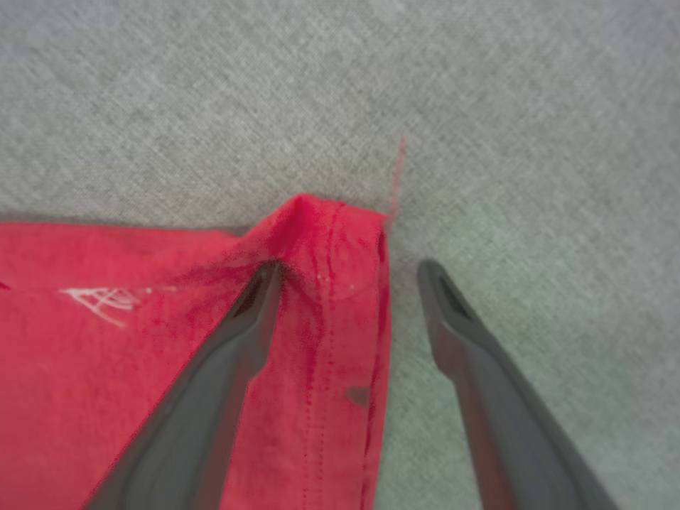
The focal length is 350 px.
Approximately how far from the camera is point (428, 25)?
82 millimetres

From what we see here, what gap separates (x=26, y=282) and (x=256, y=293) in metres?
0.06

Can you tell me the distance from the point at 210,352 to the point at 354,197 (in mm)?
50

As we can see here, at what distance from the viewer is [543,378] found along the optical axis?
0.11m

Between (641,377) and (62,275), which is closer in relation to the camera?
(62,275)

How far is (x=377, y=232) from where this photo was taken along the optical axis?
8.8cm

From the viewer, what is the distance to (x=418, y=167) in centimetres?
9.0

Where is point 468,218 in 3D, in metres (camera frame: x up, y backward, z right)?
(0.010, -0.094, 0.035)

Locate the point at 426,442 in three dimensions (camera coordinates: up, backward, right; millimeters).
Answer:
(-61, -112, 28)

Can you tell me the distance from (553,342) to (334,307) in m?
0.07

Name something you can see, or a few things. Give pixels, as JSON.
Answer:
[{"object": "loose red thread", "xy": [398, 170]}]

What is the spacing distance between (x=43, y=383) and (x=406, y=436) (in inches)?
4.25

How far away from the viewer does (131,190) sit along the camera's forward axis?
0.284ft

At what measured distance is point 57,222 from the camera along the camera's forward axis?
0.287 ft

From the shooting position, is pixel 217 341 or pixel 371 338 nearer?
pixel 217 341

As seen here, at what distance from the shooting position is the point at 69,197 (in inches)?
3.39

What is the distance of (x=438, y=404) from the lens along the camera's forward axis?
0.354 feet

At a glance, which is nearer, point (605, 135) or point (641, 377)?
point (605, 135)
